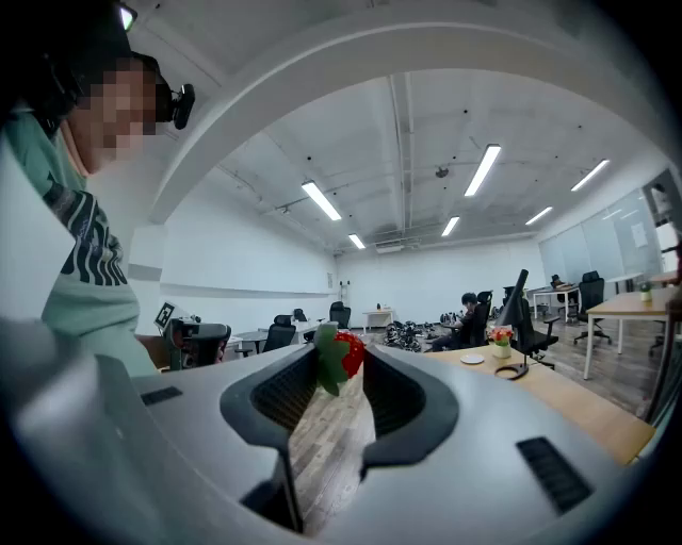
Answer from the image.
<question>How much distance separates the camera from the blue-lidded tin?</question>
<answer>Can't see any blue-lidded tin</answer>
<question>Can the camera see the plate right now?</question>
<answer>Yes</answer>
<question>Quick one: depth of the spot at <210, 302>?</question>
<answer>2.02 m</answer>
